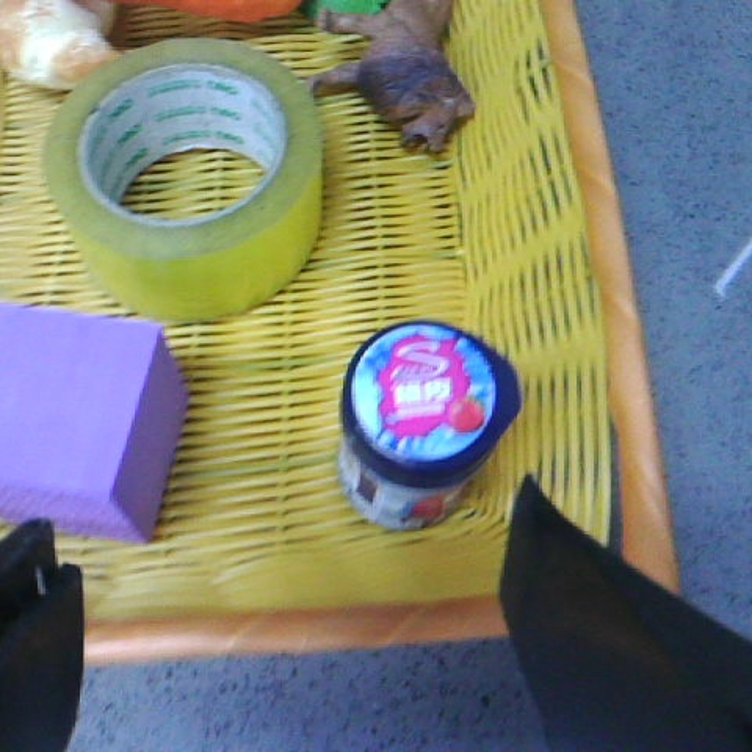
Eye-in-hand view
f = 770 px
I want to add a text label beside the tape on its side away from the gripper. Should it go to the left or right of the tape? left
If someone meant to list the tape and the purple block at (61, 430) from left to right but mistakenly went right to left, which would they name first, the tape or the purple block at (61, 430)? the tape
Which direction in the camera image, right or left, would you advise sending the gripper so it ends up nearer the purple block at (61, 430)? left
